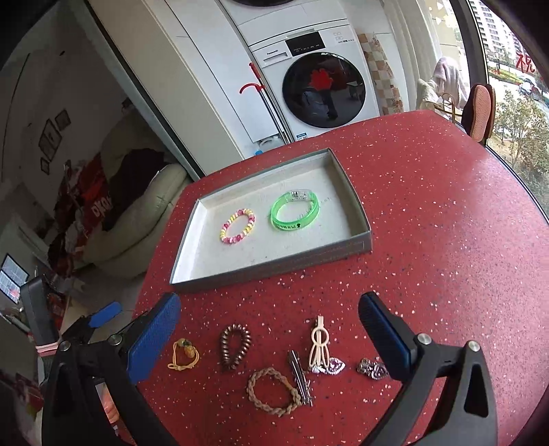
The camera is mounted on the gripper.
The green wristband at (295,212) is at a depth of 0.325 m.
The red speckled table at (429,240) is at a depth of 0.202 m.
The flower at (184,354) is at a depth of 0.247 m.
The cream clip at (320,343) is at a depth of 0.183 m.
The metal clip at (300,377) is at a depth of 0.169 m.
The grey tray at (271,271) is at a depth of 0.261 m.
